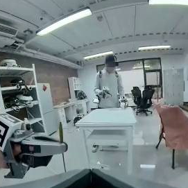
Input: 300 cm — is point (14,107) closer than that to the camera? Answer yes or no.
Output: yes
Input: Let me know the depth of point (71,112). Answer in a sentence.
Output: The distance from the camera to point (71,112) is 397.7 cm.
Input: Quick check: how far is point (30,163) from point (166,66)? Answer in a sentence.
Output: A string stretched from point (30,163) to point (166,66) would measure 564.8 cm.
